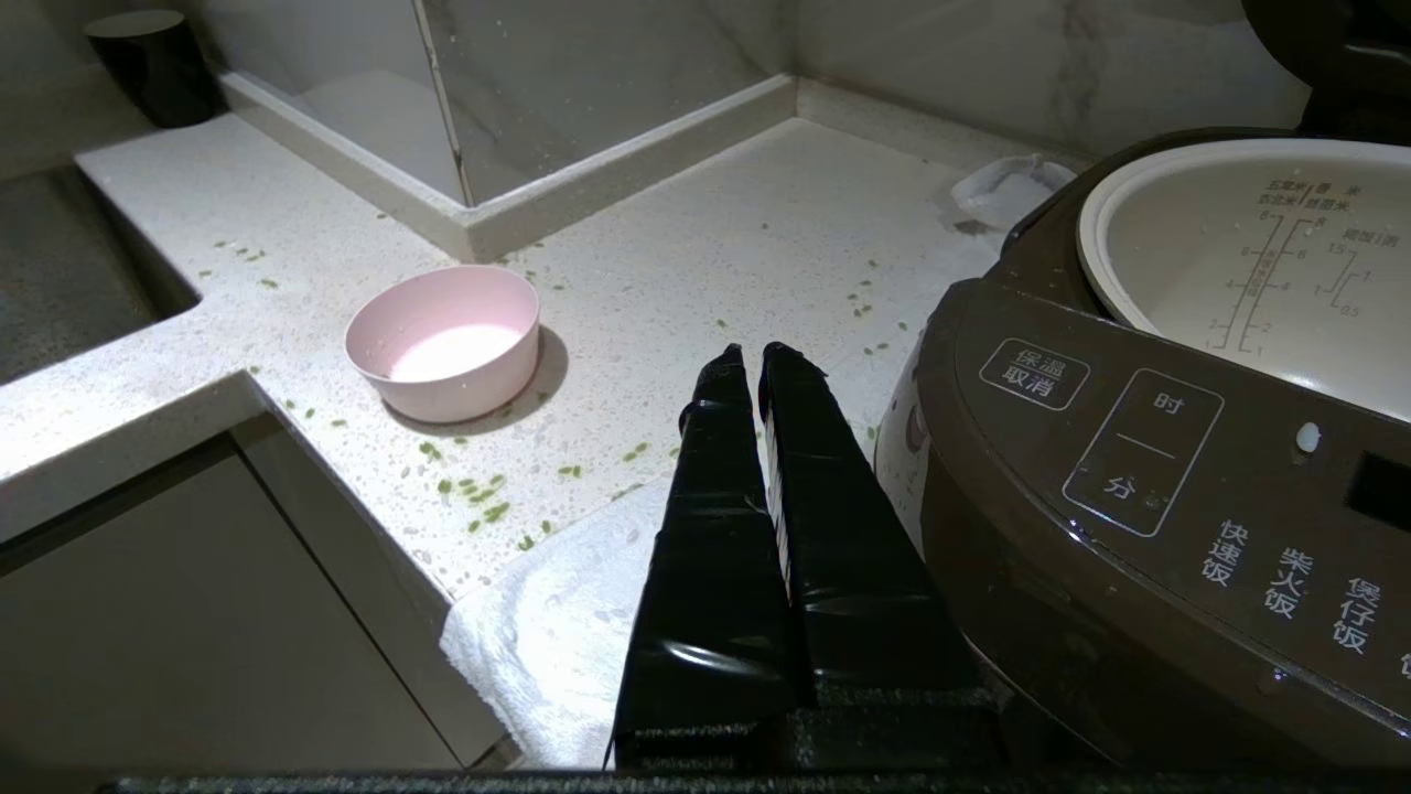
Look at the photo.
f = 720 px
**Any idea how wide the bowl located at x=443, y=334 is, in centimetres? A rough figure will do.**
approx. 12 cm

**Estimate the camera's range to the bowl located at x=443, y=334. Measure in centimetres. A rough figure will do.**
approx. 51 cm

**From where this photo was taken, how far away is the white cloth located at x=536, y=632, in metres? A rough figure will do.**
approx. 0.34 m

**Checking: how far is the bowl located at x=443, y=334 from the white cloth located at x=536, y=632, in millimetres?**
approx. 253 mm

